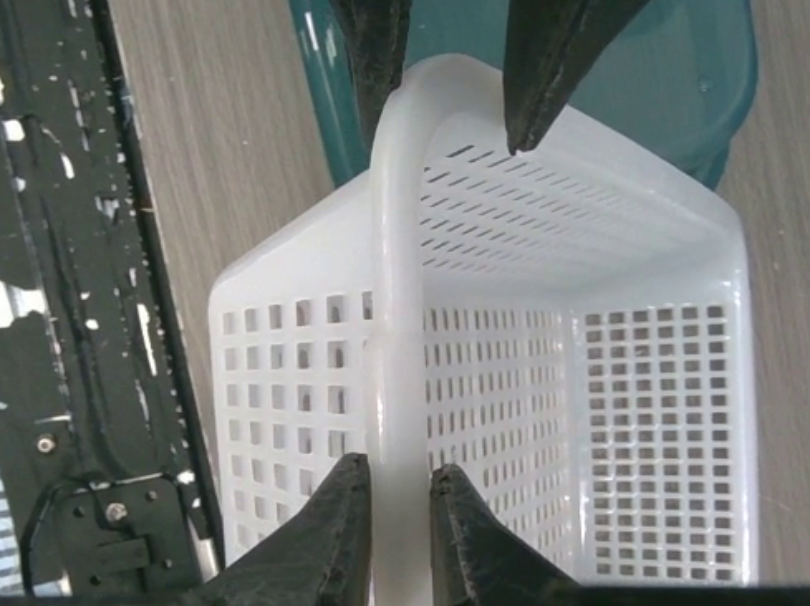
Prompt: Tell me the sideways offset of the container at pixel (534, 254) relative to the end effector. Tell me briefly.
Response: Roughly 0.047m to the right for the container at pixel (534, 254).

Prompt: What is the forward (approach-axis) distance from the jaw tips to the container at pixel (534, 254)? Tell me briefly.
Response: Approx. 0.123m.

